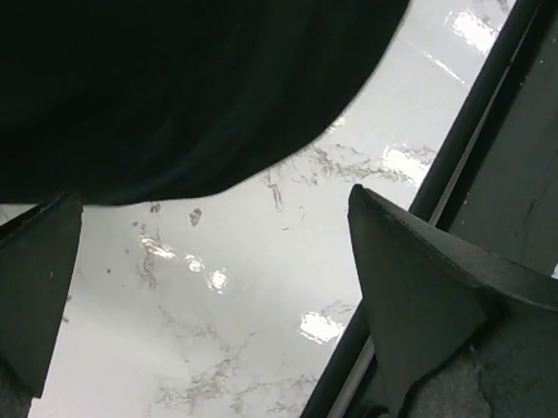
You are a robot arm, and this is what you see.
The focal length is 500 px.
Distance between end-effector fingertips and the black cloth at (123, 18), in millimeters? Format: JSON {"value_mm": 133}
